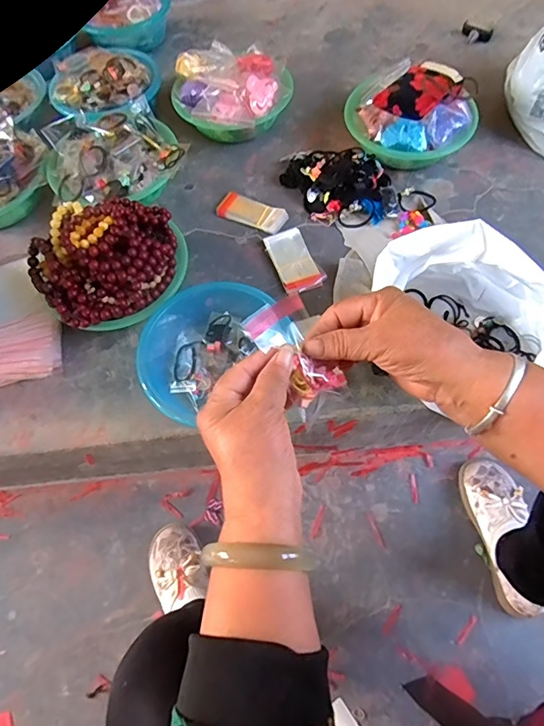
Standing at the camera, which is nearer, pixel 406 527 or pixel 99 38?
pixel 406 527

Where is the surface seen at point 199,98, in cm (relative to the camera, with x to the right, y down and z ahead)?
(-14.6, -52.8, 90.1)

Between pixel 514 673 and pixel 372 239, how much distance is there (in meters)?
0.724

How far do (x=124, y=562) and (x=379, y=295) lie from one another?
67.4cm

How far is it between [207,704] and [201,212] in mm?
791

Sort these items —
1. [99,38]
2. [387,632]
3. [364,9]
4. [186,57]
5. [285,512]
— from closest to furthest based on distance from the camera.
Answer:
[285,512] → [387,632] → [186,57] → [99,38] → [364,9]

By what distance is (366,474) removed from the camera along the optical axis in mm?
815

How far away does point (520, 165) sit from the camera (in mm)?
885

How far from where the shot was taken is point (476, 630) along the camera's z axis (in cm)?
69.9

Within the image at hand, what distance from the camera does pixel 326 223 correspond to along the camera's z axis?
82.8 centimetres

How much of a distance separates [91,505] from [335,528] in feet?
1.449

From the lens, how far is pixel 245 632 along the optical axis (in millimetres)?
248

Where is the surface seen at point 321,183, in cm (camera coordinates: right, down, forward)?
(9.0, -32.6, 82.2)

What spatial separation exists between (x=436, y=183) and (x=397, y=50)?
46.5 cm

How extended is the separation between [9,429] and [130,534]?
0.889 ft

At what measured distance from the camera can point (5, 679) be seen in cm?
70.0

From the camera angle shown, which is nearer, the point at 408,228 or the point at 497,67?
the point at 408,228

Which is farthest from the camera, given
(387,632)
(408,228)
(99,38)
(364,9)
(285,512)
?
(364,9)

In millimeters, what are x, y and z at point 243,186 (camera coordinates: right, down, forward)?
(-56, -347, 887)

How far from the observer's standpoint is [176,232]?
75.0 centimetres

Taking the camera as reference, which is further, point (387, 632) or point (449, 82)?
point (449, 82)

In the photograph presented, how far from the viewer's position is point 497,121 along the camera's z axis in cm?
106.9

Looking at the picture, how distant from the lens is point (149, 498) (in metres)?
0.819
